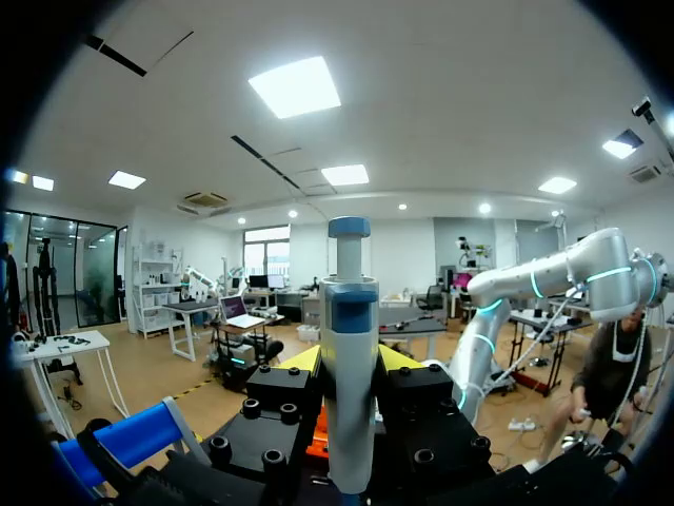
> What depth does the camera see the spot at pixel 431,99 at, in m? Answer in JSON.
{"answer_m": 1.44}
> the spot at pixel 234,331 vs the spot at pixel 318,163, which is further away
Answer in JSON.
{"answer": "spot at pixel 318,163"}
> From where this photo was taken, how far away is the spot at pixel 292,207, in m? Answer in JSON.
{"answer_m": 4.26}
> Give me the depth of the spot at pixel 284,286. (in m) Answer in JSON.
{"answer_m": 5.55}
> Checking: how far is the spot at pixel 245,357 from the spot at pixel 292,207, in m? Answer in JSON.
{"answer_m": 2.98}
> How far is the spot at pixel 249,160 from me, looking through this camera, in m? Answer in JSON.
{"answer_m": 2.42}
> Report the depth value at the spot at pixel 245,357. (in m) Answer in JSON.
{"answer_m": 2.32}
